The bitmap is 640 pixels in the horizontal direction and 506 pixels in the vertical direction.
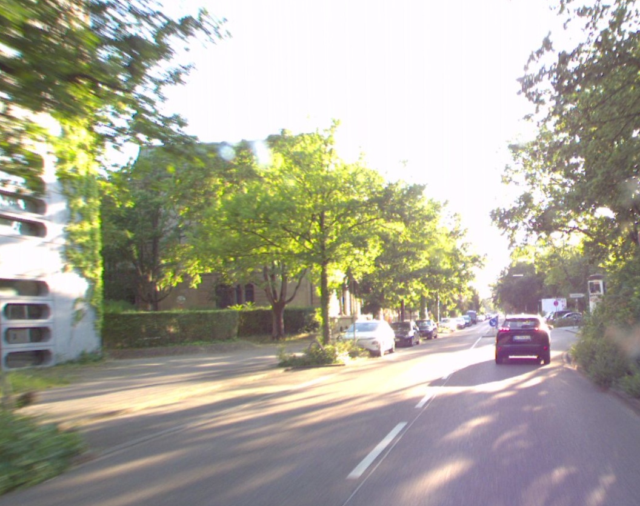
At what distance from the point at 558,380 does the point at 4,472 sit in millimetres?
10112

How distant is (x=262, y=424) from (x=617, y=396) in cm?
604

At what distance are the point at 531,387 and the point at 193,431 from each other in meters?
6.41

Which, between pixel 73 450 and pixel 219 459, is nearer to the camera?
pixel 219 459

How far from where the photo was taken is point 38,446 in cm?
737

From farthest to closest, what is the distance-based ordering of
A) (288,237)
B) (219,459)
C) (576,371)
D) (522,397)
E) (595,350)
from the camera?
(288,237) > (576,371) > (595,350) > (522,397) > (219,459)

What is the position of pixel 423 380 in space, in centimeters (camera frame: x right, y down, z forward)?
(251, 301, 1386)

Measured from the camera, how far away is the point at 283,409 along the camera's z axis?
10.8 meters

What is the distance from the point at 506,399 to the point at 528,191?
25632 mm

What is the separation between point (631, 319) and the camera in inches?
444

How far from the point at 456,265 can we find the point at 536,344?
3381 centimetres

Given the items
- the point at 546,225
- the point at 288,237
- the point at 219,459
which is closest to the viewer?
the point at 219,459

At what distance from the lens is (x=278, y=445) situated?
24.5 ft

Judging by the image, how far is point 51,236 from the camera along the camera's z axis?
23.7 m

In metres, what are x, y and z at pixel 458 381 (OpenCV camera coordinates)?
(3.18, 2.91, 13.08)

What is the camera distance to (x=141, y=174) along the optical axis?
12.3 metres

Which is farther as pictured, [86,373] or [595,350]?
[86,373]

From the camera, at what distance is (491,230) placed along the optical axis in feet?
112

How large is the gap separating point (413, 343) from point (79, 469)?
88.3 ft

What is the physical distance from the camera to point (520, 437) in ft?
21.8

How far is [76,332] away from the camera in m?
24.2

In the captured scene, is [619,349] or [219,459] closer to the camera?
[219,459]

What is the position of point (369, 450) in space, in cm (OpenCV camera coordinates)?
(58, 220, 663)
